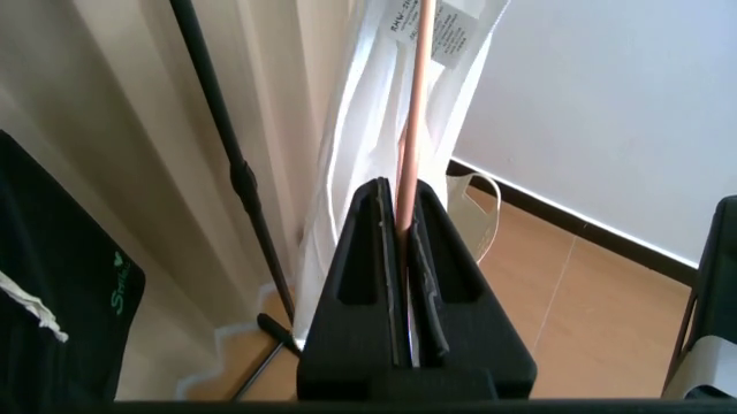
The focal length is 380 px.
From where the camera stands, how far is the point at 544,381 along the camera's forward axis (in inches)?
43.78

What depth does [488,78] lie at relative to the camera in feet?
4.036

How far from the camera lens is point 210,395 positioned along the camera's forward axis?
3.579 ft
